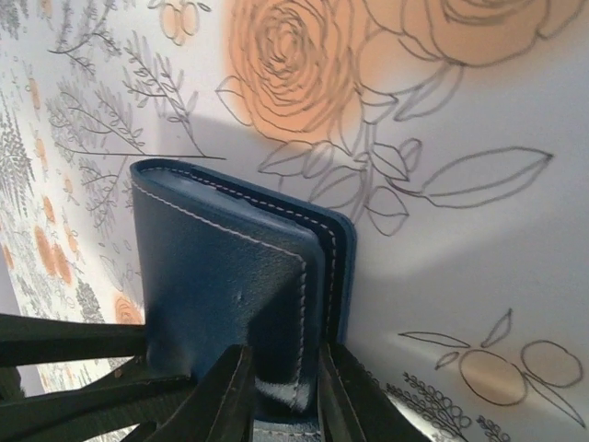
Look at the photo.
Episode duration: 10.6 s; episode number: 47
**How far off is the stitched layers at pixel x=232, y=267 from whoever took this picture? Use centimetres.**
9.5 cm

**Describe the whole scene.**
A dark blue, wallet-like item with pale stitching rests on a white surface printed with grey line-drawn flowers and leaves and orange patches. Black gripper fingers reach in from the lower left and bottom edge, close to the item.

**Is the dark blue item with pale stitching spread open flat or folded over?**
It is folded over.

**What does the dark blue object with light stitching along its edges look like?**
A wallet

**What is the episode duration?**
The episode duration is 10.6 s.

